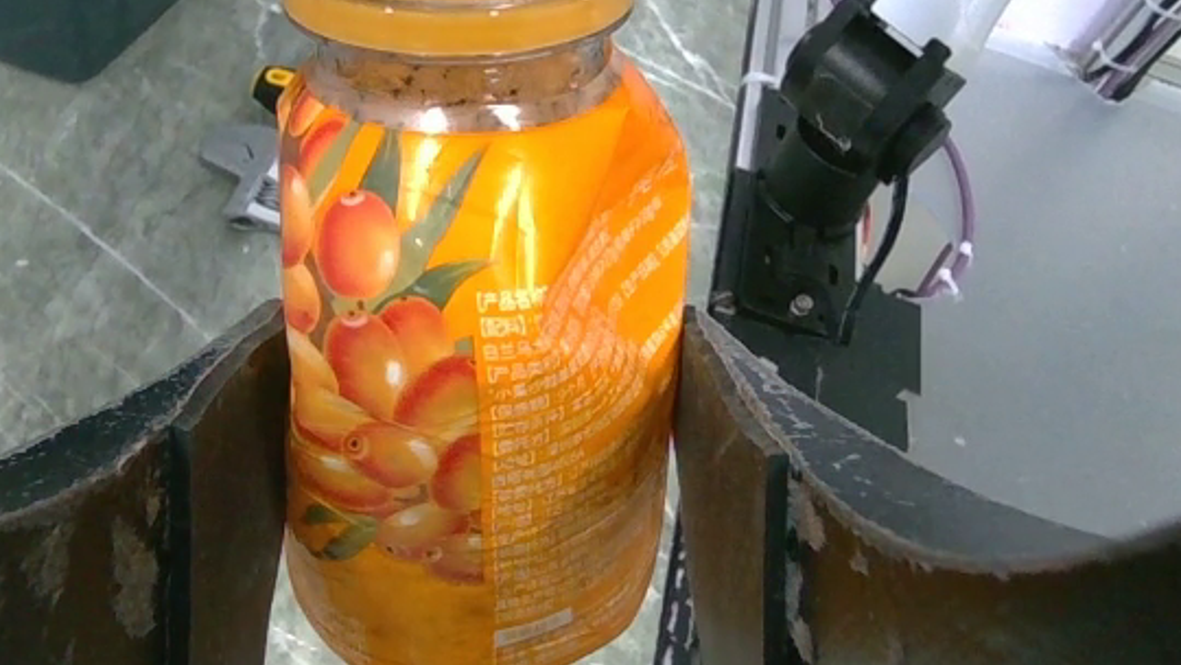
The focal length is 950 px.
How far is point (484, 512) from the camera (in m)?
0.110
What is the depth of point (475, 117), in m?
0.099
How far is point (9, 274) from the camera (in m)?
0.464
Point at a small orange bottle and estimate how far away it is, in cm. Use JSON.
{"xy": [484, 160], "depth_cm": 9.9}
